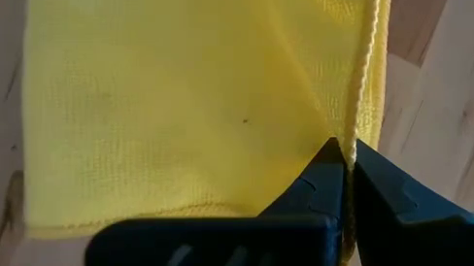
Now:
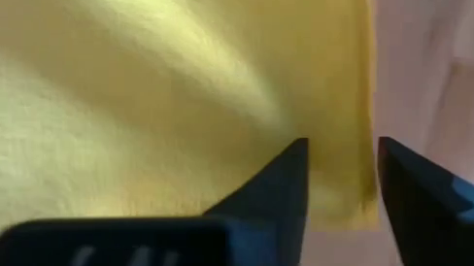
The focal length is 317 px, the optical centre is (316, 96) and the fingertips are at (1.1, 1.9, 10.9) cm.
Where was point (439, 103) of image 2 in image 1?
[466, 168]
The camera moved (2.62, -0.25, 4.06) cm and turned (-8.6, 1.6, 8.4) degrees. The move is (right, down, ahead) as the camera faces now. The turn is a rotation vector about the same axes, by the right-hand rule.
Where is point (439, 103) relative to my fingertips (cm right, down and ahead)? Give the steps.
In image 1: (466, 168)
Lens distortion: small, but the shift is too small to rely on once the turn is undone
Estimated depth ≈ 12.9 cm
Right of the camera = (x - centre x) * depth / focal length = (439 - 316) * 12.9 / 317 = 5.0 cm
Down from the camera = (y - centre y) * depth / focal length = (103 - 96) * 12.9 / 317 = 0.3 cm
From the fingertips = (right, down, depth) - fingertips = (5.0, 0.3, 12.9) - (1.1, 1.9, 10.9) = (3.9, -1.6, 2.0) cm
Between the fingers? no
